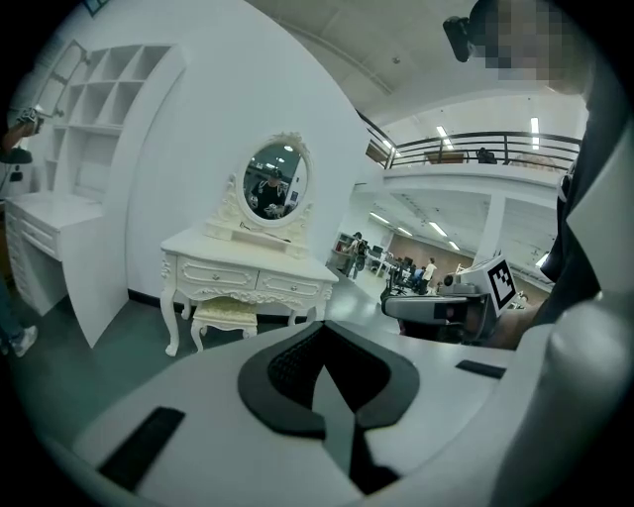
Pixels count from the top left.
The spot at pixel (431, 299) — depth? Give it in mm. Answer in JSON.
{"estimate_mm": 139}
From the camera's point of view, which is nearer: the spot at pixel (305, 309) or the spot at pixel (225, 317)? Answer in JSON.
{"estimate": "spot at pixel (225, 317)"}
How big is the depth gap between the spot at pixel (328, 166) and the spot at pixel (197, 152)? Give it in mm. Answer in JSON.
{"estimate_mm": 383}
Give the depth of the spot at pixel (341, 203) relative to the camera. Give it in mm. Answer in JSON.
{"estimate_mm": 1229}
The spot at pixel (318, 239): less than 500 mm from camera? Answer in JSON.
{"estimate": false}
